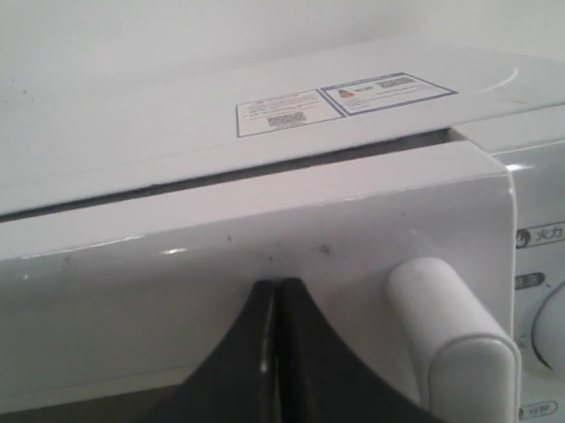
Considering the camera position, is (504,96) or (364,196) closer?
(364,196)

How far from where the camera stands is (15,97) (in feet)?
1.397

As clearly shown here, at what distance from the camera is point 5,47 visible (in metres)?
0.406

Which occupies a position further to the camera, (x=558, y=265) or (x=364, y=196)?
(x=558, y=265)

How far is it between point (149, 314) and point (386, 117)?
112mm

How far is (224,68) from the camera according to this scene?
1.415 feet

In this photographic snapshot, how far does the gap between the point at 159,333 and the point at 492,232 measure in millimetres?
92

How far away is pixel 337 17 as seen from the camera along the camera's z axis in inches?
16.53

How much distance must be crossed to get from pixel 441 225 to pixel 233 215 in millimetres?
54

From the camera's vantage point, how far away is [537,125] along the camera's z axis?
14.3 cm

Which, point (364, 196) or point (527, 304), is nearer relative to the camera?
point (364, 196)

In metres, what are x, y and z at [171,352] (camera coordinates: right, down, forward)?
(-0.031, 0.039, 0.127)

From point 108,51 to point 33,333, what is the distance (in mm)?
357

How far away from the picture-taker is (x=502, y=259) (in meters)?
0.122

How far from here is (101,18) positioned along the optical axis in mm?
402

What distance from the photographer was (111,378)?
13.0 centimetres

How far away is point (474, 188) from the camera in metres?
0.115

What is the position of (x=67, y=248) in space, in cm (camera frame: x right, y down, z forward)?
(-5.6, 0.9, 11.7)

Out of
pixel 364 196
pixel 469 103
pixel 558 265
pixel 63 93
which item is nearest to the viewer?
pixel 364 196

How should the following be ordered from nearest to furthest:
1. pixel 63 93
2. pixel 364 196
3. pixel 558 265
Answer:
pixel 364 196 < pixel 558 265 < pixel 63 93

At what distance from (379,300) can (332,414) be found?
0.064m

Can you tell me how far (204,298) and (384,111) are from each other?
10.8cm

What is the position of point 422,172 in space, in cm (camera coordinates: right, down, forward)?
(3.8, -1.1, 12.1)
